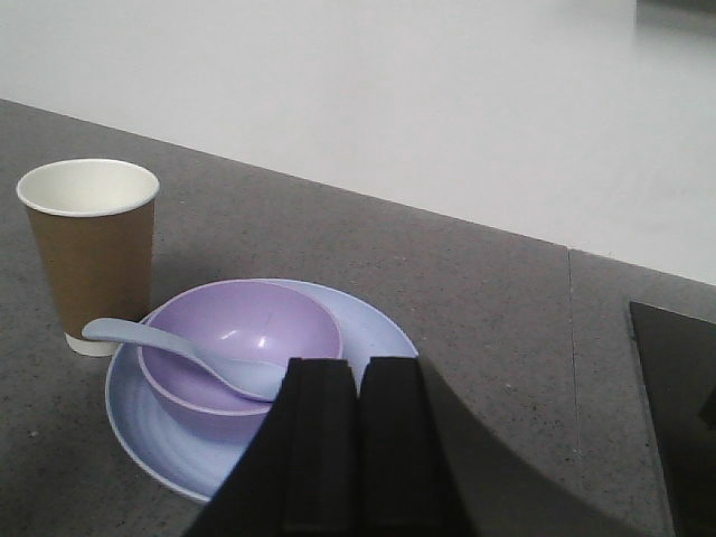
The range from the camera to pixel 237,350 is 42.4 centimeters.
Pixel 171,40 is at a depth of 74.5 centimeters.
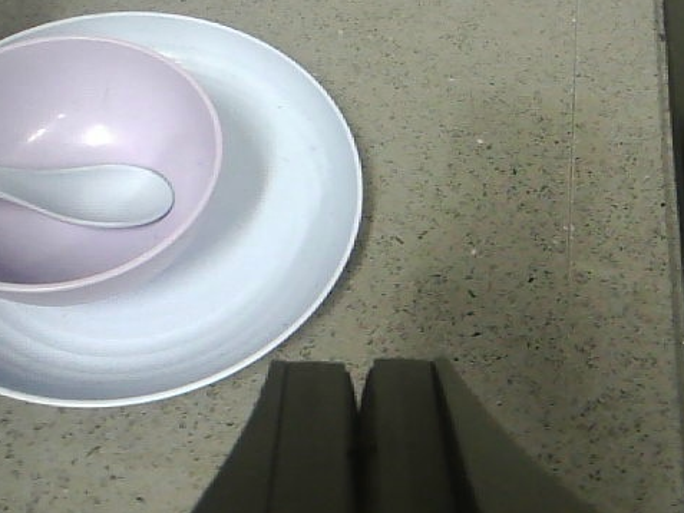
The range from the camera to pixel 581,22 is 46.8 centimeters.
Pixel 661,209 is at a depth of 39.2 centimeters.
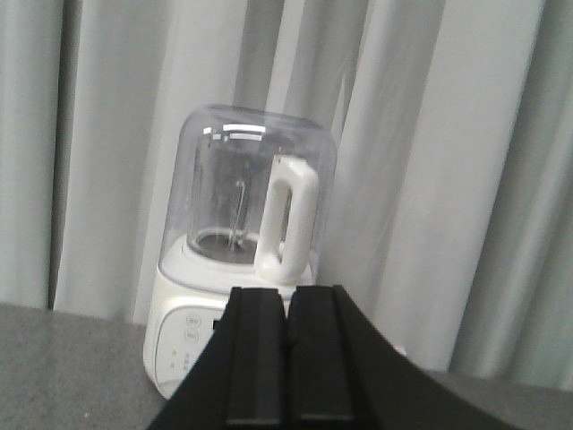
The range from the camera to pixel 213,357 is 8.4 centimeters.
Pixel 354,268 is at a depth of 68.8 centimeters.
